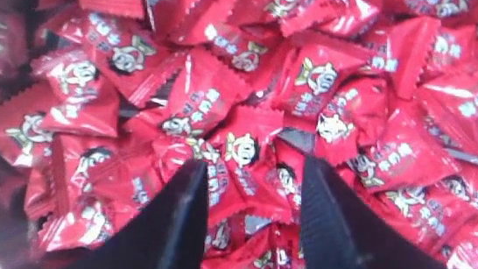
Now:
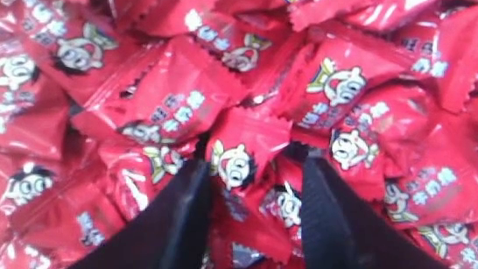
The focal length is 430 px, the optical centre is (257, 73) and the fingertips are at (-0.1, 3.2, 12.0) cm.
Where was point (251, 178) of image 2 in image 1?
[256, 157]
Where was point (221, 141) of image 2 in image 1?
[233, 132]
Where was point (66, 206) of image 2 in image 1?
[126, 170]
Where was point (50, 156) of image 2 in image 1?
[110, 134]
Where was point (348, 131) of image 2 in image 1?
[331, 116]
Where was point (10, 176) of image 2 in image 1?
[81, 155]
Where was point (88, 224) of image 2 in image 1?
[139, 187]
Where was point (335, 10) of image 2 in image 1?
[312, 21]
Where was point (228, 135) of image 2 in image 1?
[238, 127]
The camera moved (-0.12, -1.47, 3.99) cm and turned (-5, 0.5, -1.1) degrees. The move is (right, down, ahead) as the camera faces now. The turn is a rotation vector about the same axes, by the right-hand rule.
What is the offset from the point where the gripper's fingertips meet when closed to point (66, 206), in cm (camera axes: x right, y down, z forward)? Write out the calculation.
In image 1: (126, 170)
Lens distortion: small
With the camera's turn undone = (126, 170) rotated by (5, -0.5, 1.1) degrees = (122, 129)
Shift in y = 129 - 206 = -77 px
Pixels from centre = 129 - 73 = 56 px
Depth = (focal length * move down - pixels from centre * move ahead) / shift = (430 * (-1.47) - 56 * 3.99) / (-77) = (-632.1 - 223.44) / (-77) = -855.54 / (-77) = 11.1 cm
Right of the camera = (x - centre x) * depth / focal length = (66 - 257) * 11.1 / 430 = -4.9 cm
Down from the camera = (y - centre y) * depth / focal length = (206 - 73) * 11.1 / 430 = 3.4 cm
From the fingertips = (right, down, depth) - fingertips = (-4.9, 3.4, 11.1) - (-0.1, 3.2, 12.0) = (-4.8, 0.2, -0.9) cm
Would closing now pinch that exact spot? maybe
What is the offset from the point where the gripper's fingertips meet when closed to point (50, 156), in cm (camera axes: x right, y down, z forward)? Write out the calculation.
In image 1: (110, 134)
Lens distortion: small
With the camera's turn undone = (110, 134) rotated by (5, -0.5, 1.1) degrees = (106, 93)
Shift in y = 93 - 156 = -63 px
Pixels from centre = 93 - 73 = 20 px
Depth = (focal length * move down - pixels from centre * move ahead) / shift = (430 * (-1.47) - 20 * 3.99) / (-63) = (-632.1 - 79.8) / (-63) = -711.9 / (-63) = 11.3 cm
Right of the camera = (x - centre x) * depth / focal length = (50 - 257) * 11.3 / 430 = -5.4 cm
Down from the camera = (y - centre y) * depth / focal length = (156 - 73) * 11.3 / 430 = 2.2 cm
From the fingertips = (right, down, depth) - fingertips = (-5.4, 2.2, 11.3) - (-0.1, 3.2, 12.0) = (-5.3, -1.0, -0.7) cm
Would closing now pinch that exact spot? no
